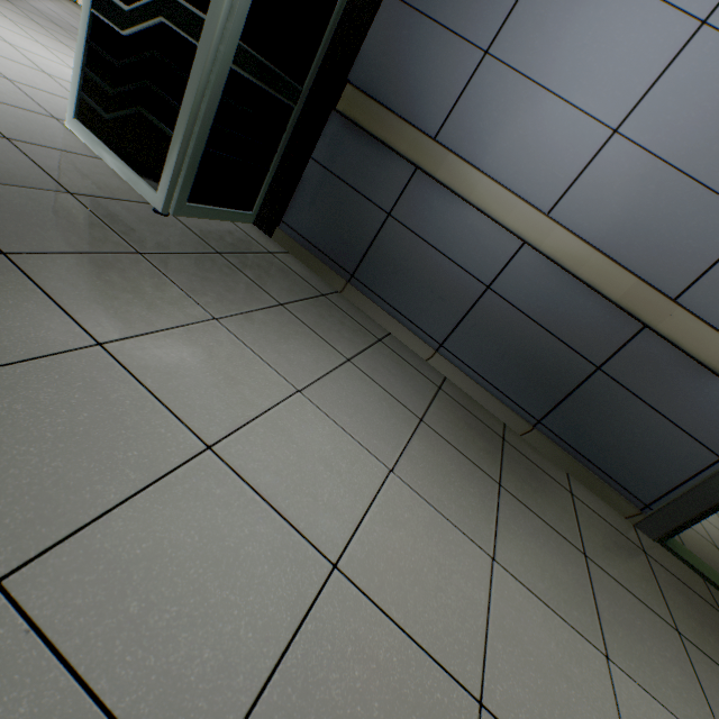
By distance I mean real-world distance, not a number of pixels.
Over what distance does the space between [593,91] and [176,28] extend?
6.94ft

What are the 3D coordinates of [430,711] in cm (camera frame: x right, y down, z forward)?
(17, 84, 86)

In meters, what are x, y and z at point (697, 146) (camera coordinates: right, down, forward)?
(1.65, -1.04, 1.75)

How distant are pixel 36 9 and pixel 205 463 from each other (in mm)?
7134

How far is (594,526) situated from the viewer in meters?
2.02

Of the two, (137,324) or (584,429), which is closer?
(137,324)

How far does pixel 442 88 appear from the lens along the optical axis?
2102mm

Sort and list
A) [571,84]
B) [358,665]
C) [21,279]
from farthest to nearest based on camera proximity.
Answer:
[571,84] > [21,279] > [358,665]

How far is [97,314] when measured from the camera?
1248mm

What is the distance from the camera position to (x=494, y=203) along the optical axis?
2102 mm

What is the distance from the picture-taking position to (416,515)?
4.37 feet

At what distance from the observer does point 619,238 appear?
1966mm

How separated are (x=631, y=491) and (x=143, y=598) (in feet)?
8.81

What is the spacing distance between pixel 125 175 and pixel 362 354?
5.81ft

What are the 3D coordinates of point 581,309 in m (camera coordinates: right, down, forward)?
(1.31, -0.30, 2.12)

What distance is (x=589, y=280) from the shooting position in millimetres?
2020

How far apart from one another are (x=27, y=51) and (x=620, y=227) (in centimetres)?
486

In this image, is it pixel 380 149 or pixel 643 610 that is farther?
pixel 380 149

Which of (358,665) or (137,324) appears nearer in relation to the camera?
(358,665)

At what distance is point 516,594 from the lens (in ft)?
4.25

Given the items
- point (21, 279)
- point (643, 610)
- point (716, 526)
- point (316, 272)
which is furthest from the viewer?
point (716, 526)

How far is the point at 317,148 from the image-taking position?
2.48m

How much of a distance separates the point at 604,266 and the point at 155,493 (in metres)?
2.31
